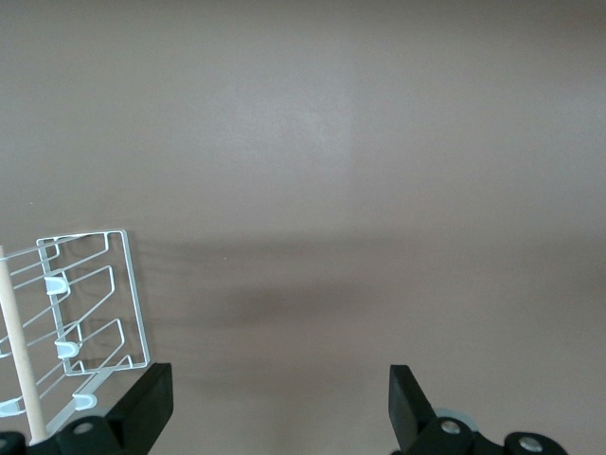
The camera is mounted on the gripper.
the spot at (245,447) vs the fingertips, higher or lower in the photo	Lower.
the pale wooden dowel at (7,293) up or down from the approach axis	Down.
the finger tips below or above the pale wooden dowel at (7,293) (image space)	Below.
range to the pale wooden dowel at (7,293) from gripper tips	40.5 cm.
